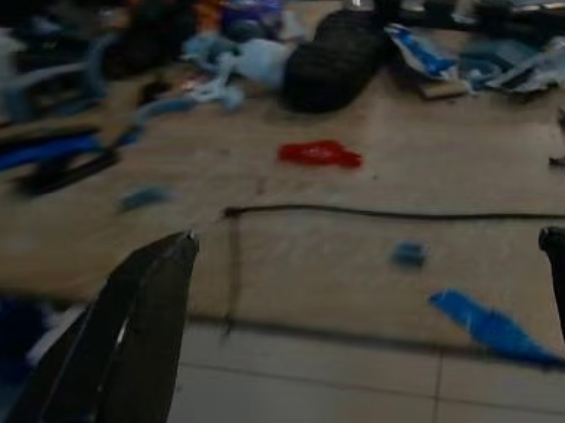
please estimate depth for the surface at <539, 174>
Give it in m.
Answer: 0.384
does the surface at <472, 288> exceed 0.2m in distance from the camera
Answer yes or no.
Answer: Yes.
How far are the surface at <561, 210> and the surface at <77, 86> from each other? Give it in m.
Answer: 0.458
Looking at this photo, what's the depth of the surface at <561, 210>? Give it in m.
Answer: 0.348
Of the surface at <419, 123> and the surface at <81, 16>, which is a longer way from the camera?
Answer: surface at <81, 16>
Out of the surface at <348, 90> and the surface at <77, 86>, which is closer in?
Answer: surface at <348, 90>
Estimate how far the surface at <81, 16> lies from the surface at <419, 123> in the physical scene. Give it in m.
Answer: 0.392
